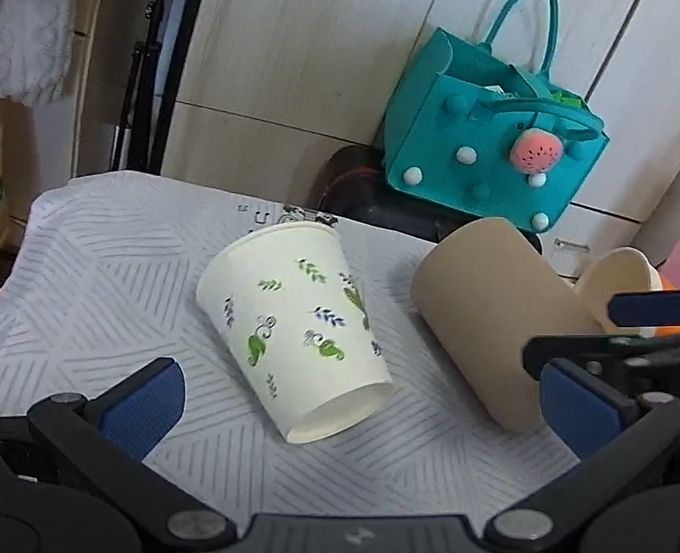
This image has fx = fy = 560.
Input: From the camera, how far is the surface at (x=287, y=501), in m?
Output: I'd say 0.213 m.
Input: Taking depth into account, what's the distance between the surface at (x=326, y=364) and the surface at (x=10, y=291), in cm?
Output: Straight line: 15.3 cm.
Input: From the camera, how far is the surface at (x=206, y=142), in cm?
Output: Approximately 86.3 cm.
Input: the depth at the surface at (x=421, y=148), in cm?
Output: Roughly 72.2 cm.
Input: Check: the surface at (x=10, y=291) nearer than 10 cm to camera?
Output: No.
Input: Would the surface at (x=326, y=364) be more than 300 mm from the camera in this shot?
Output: No.
